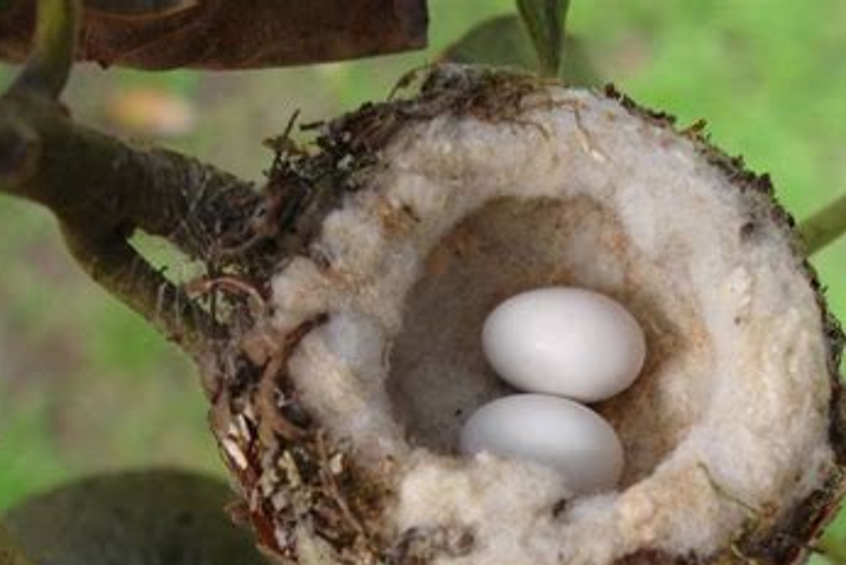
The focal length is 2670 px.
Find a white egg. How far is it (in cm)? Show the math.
Pixel: (548, 439)
Endpoints: (470, 417), (622, 461)
Span in pixels = √((622 - 470)² + (461 - 417)²) = 158 px
Physical span ≈ 1.2 cm
Depth = focal length · physical span / span in pixels = 2670 · 1.2 / 158 = 20.3 cm
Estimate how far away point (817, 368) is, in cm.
19.4
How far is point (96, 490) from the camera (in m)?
0.24
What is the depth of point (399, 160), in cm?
20.0
